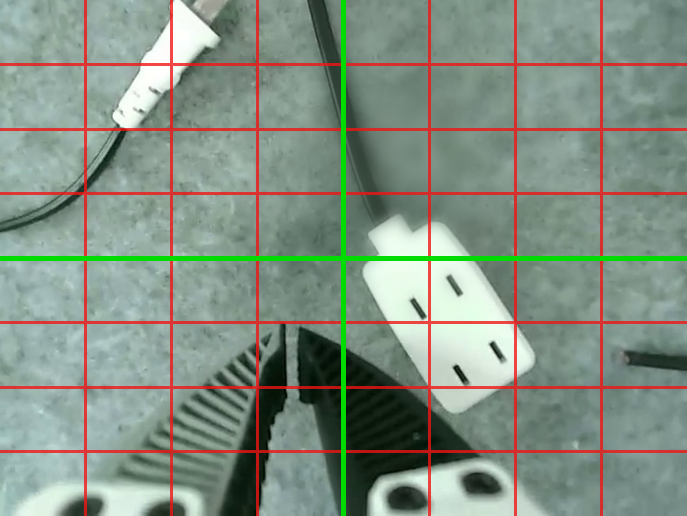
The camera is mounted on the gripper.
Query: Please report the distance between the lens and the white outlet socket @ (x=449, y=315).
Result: 12.2 cm
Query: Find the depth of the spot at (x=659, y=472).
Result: 14.2 cm
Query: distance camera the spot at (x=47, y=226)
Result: 12.5 cm
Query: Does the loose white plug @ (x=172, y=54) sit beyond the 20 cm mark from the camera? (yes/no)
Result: No
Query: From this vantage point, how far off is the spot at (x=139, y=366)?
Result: 12.8 cm
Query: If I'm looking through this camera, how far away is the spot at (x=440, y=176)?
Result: 12.7 cm
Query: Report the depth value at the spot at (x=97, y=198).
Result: 12.4 cm
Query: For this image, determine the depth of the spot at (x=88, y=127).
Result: 12.2 cm
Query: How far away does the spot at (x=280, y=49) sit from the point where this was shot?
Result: 11.9 cm
